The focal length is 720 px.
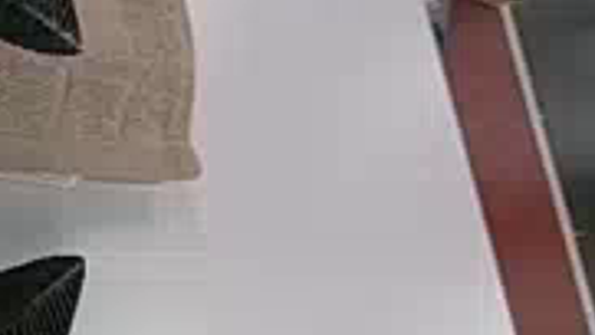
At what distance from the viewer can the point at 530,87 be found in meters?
3.133

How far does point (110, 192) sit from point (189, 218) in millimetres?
37

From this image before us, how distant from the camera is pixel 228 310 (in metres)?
0.300

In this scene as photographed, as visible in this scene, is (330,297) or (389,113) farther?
(389,113)

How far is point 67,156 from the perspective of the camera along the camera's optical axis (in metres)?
0.251

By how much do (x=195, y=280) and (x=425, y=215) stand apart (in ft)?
0.610

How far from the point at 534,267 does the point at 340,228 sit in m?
2.443

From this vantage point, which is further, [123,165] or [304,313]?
[304,313]

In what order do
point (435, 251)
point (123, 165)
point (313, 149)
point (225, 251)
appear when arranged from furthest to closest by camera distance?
point (435, 251)
point (313, 149)
point (225, 251)
point (123, 165)

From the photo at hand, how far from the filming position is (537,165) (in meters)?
2.931

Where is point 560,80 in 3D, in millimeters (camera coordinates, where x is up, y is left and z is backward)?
(436, -1320, -3498)

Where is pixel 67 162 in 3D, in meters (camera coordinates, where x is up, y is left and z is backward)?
(0.002, 0.079, -0.250)

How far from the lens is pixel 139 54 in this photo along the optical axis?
10.54 inches

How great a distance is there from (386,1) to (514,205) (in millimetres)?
2318

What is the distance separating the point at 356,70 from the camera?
42.1 centimetres

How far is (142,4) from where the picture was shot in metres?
0.274

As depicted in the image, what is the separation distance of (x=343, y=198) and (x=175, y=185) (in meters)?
0.109

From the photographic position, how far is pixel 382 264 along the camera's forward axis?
15.25 inches

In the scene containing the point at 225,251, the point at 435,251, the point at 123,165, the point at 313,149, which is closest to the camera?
the point at 123,165

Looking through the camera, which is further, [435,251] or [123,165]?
[435,251]

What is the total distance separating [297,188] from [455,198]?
0.151m

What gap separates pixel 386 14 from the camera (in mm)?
466

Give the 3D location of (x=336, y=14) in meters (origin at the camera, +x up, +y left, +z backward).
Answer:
(0.091, -0.024, -0.425)
